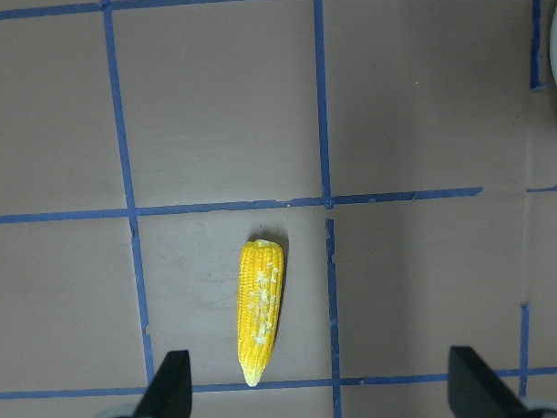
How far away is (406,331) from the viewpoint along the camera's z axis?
0.528 meters

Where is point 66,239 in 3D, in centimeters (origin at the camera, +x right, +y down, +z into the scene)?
(-26.0, 3.8, 52.0)

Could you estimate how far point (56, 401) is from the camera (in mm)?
560

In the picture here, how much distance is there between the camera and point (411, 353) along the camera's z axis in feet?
1.750

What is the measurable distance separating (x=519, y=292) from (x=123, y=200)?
49.5cm

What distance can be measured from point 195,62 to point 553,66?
391 mm

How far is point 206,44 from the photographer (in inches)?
18.62

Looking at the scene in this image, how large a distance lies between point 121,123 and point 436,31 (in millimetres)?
372

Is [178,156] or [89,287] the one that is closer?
[178,156]

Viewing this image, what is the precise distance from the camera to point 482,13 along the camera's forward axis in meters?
0.458

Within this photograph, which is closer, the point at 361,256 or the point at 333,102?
the point at 333,102

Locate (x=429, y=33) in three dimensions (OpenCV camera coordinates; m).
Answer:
(0.168, -0.196, 0.464)

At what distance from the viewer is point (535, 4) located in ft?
1.490

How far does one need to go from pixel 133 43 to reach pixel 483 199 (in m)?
0.443

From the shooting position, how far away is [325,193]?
500 millimetres

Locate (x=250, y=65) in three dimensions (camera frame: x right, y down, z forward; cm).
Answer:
(-3.2, -16.3, 47.6)

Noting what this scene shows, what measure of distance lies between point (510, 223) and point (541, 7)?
0.799 ft

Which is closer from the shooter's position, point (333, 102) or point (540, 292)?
point (333, 102)

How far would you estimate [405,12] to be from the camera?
0.461 meters

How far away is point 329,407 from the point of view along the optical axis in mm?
550
